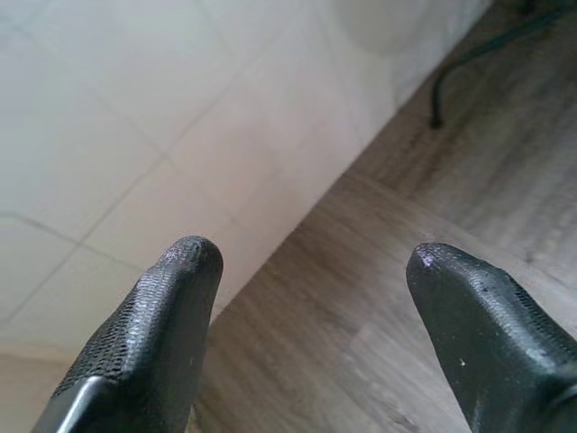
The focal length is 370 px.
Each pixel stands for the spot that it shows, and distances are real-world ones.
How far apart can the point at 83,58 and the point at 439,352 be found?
52.3cm

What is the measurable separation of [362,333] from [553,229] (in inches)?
17.84

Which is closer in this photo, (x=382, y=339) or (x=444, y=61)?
(x=382, y=339)

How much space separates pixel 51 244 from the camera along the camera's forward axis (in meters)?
0.55

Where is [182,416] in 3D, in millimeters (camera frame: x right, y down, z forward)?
(-21, 40, 72)

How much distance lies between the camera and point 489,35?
3.347 ft

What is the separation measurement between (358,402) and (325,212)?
17.64 inches

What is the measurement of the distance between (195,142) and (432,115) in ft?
2.04

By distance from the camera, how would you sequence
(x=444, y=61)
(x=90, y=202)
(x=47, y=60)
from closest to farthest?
(x=47, y=60)
(x=90, y=202)
(x=444, y=61)

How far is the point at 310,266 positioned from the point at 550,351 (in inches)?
33.79

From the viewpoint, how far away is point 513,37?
775 mm

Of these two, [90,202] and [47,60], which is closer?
[47,60]

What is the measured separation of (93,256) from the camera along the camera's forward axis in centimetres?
60.9

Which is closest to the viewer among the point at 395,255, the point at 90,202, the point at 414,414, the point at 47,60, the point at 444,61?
the point at 47,60

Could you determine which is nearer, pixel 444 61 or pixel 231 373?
pixel 231 373

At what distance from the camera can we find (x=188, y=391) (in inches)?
2.93

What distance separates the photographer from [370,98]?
0.90 m

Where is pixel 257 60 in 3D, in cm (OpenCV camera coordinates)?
(-5.6, -26.5, 63.2)

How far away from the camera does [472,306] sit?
0.232 ft

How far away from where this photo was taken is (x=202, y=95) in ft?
1.95

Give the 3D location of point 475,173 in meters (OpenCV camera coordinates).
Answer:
(0.442, -0.098, 0.870)

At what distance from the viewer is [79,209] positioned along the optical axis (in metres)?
0.55

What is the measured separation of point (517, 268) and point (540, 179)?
0.777ft
